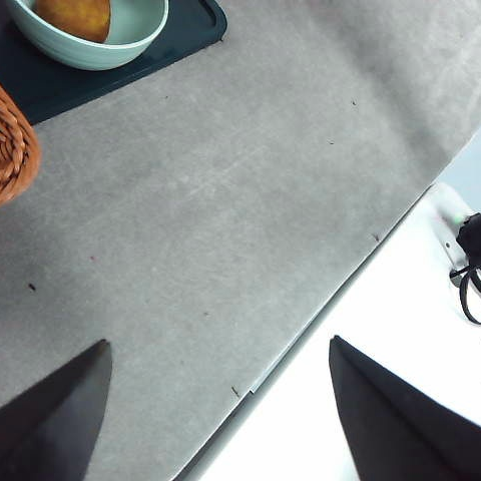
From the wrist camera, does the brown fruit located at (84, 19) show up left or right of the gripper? Left.
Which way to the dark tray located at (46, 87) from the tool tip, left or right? Left.
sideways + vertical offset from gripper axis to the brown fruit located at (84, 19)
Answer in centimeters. Left: 10.0 centimeters and up: 10.5 centimeters.
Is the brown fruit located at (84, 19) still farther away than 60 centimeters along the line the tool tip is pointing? Nope.
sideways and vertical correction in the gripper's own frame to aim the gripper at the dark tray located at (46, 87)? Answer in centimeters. Left: 13.2 centimeters and up: 5.9 centimeters.
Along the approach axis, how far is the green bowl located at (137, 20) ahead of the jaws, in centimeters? 30.4 centimeters.
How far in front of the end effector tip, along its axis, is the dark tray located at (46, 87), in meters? 0.256 meters.
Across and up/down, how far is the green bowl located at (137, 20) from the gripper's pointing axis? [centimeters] Left: 6.9 centimeters and up: 10.9 centimeters.
